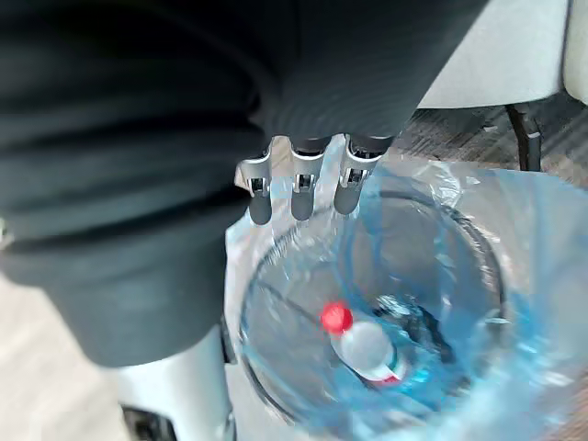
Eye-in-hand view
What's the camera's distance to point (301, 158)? 124 mm
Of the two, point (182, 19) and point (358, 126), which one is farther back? Point (358, 126)
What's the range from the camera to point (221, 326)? 72 mm
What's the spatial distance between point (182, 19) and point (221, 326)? 64 mm
